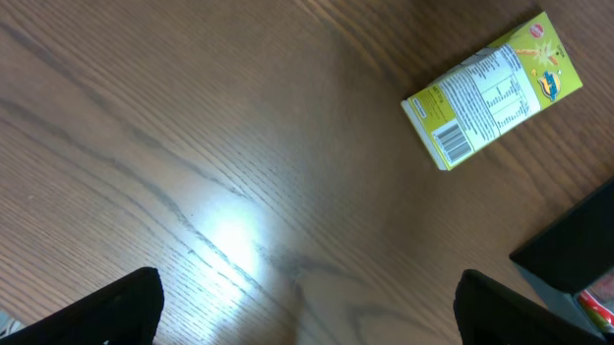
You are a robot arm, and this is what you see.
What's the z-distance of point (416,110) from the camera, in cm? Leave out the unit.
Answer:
29.4
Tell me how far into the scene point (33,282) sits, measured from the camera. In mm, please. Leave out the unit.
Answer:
341
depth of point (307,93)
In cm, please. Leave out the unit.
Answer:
31.9
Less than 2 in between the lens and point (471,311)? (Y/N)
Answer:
N
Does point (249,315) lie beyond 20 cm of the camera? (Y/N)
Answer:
Y
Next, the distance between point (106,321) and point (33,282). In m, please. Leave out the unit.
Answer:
0.379
